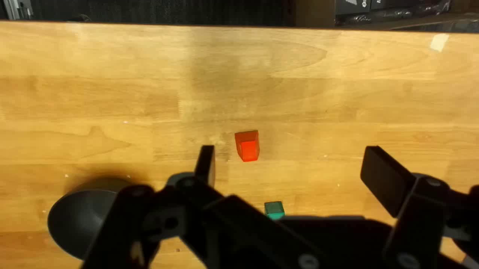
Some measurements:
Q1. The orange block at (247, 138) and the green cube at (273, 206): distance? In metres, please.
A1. About 0.163 m

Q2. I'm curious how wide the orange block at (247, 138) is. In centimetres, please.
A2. About 3.7 cm

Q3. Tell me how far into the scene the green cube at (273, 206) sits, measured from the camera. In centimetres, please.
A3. About 52.7 cm

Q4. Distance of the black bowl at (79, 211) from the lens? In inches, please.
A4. About 19.0 in

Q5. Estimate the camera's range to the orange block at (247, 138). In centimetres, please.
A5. About 44.7 cm

